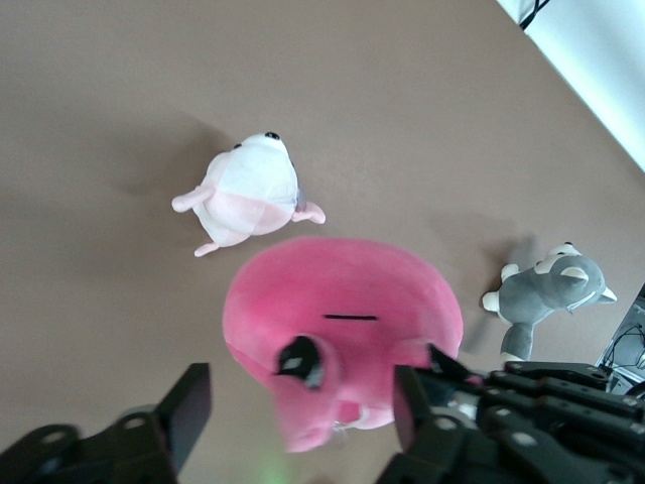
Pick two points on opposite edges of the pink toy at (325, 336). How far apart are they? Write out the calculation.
Physical size: about 12.6 cm
Endpoints: (255, 378), (437, 272)
Size in the image = sqrt((437 - 255)^2 + (378 - 272)^2) = 211 px
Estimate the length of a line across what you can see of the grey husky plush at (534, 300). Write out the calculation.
Physical size: about 19.6 cm
Endpoints: (503, 321), (593, 262)
Size in the image = sqrt((593 - 503)^2 + (321 - 262)^2) = 108 px
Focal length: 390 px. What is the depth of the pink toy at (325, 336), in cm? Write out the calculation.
Depth = focal length * physical size / size in the image = 390 * 12.6 / 211 = 23.3 cm
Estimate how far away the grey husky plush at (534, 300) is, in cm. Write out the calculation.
Depth = focal length * physical size / size in the image = 390 * 19.6 / 108 = 70.8 cm
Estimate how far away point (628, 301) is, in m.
1.05
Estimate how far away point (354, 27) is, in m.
0.55
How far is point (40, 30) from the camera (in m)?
0.42
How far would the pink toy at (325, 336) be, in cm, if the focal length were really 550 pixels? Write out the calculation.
Depth = focal length * physical size / size in the image = 550 * 12.6 / 211 = 32.8 cm
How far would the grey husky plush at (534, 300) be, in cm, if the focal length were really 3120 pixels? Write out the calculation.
Depth = focal length * physical size / size in the image = 3120 * 19.6 / 108 = 566.2 cm
